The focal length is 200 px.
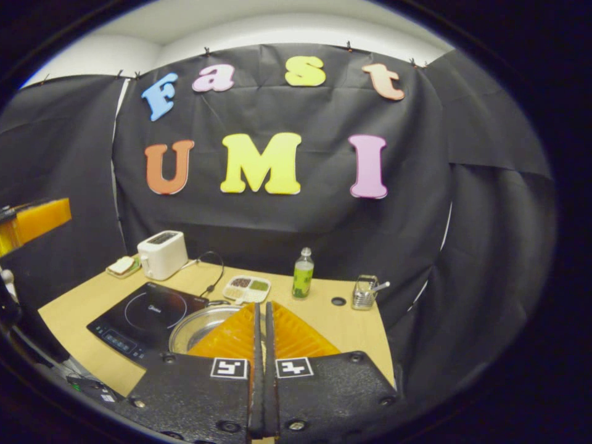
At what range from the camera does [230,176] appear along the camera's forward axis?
0.828 m

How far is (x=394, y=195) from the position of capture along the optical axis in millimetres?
796

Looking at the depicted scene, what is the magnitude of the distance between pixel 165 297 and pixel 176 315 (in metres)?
0.096

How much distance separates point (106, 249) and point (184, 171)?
0.639 meters

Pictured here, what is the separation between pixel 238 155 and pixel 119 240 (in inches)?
31.68

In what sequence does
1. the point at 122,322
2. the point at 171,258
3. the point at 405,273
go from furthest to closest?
the point at 405,273 > the point at 171,258 > the point at 122,322

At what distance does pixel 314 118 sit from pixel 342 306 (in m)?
0.857

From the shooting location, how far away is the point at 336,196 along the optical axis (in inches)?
32.24

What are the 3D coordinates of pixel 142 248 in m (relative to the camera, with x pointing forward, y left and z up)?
(0.558, 0.561, -0.112)

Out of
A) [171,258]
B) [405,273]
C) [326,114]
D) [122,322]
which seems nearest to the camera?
[122,322]

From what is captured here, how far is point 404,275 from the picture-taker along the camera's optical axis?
870mm

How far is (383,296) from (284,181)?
829 millimetres

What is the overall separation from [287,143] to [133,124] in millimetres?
817

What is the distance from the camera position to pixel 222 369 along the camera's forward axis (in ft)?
0.178

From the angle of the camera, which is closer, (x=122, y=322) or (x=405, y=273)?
(x=122, y=322)

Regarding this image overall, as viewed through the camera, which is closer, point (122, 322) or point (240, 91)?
point (122, 322)

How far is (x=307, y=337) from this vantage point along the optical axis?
0.096 m

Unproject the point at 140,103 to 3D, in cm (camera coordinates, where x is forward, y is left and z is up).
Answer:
(60.8, 77.5, 74.6)

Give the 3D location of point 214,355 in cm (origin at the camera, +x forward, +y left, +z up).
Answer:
(7.0, 3.6, -7.5)

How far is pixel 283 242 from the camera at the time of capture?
870mm

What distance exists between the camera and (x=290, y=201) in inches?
32.93

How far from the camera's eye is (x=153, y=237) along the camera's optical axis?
2.159ft

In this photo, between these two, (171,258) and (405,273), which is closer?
(171,258)
